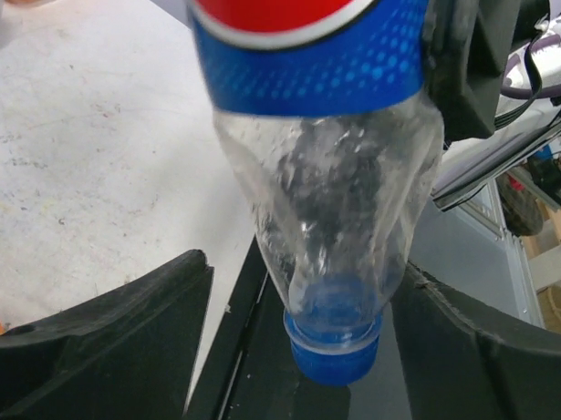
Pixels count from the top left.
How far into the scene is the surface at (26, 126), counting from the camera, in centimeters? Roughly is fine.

The depth is 41 centimeters.

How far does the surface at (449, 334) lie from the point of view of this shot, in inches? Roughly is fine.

I'd estimate 3 inches.

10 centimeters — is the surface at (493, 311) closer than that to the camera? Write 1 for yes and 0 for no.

1

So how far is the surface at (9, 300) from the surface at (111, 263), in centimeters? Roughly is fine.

My estimate is 8 centimeters.

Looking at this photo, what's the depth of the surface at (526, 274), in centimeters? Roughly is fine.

I'd say 83 centimeters.

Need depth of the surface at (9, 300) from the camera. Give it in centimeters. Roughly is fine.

Maybe 32 centimeters.

